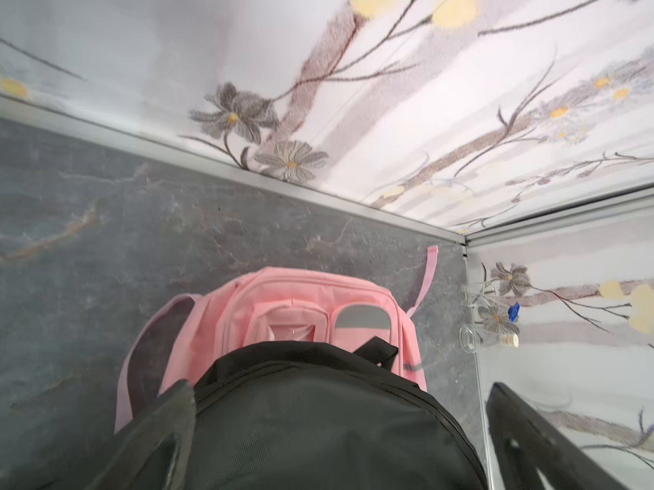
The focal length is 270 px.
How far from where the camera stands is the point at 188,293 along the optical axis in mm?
338

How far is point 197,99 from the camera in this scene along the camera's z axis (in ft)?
0.962

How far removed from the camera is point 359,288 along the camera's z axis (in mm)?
421

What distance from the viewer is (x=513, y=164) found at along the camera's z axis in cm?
43.7

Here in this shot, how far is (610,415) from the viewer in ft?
1.659

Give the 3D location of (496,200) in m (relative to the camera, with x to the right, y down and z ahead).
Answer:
(0.366, -0.089, 0.558)

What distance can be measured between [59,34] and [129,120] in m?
0.087

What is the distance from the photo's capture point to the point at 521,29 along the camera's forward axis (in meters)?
0.226

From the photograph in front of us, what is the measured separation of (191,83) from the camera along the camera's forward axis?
27.6 centimetres

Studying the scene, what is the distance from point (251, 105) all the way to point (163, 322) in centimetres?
24.2

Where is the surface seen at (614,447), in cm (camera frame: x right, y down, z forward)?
(56.7, 37.5, 49.8)

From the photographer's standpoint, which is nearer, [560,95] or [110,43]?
[110,43]

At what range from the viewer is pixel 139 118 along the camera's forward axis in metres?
0.314

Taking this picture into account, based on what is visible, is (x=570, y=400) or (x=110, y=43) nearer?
(x=110, y=43)

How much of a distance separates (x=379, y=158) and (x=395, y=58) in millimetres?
156

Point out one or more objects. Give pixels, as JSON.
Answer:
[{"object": "zip track", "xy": [244, 373]}]

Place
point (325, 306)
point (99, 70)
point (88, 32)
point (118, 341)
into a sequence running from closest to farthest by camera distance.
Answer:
point (88, 32) → point (99, 70) → point (118, 341) → point (325, 306)

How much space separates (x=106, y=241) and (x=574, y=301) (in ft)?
2.723
